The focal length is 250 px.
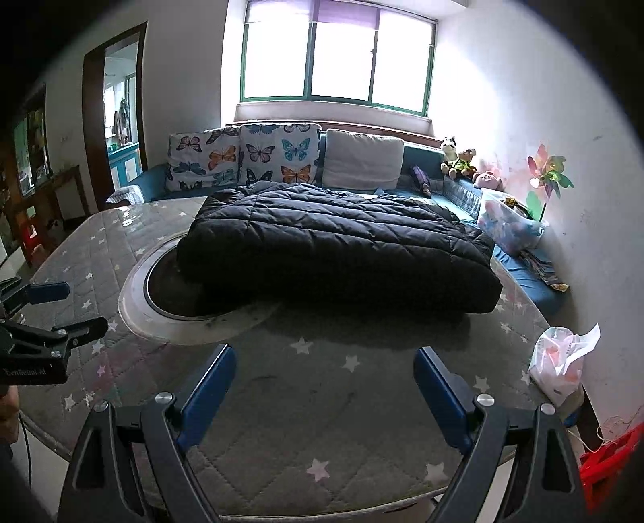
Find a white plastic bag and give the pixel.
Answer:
(560, 362)

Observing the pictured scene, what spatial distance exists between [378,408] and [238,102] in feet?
9.767

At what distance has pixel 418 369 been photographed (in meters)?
0.101

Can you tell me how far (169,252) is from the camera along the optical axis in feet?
1.321

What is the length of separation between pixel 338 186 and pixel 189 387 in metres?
1.932

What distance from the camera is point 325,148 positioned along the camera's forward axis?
1.783m

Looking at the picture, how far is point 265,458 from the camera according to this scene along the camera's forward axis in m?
0.162

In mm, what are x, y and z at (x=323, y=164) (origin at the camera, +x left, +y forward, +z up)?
(-2, 1841, 892)

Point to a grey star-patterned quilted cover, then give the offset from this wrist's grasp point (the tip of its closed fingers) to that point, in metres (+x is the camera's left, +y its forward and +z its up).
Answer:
(322, 402), offset (0.002, 0.082, -0.085)

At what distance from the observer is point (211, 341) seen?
0.852ft

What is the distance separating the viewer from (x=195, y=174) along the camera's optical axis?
5.470ft

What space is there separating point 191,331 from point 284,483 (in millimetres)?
207

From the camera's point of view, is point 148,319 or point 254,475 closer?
point 254,475

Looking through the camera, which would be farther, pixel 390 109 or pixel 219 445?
pixel 390 109

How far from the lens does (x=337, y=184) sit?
6.059 feet

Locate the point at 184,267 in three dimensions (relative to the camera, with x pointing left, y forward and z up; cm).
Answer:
(17.8, 28.0, 1.0)

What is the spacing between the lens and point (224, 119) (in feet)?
5.869

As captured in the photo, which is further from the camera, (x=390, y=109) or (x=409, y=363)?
(x=390, y=109)

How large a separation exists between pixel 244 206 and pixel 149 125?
91.34 inches
